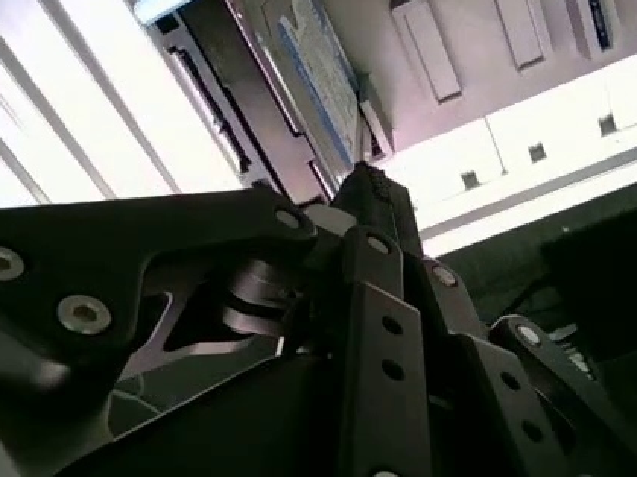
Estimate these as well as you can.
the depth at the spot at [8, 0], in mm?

Approximately 308 mm.

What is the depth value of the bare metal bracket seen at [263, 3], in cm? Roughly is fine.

Approximately 18 cm.

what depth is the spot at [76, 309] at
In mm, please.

Approximately 77 mm.

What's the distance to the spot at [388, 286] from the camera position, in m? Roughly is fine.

Approximately 0.11 m.

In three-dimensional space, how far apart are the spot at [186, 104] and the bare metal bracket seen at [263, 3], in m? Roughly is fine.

Approximately 0.16 m.

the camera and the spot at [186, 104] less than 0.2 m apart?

No.

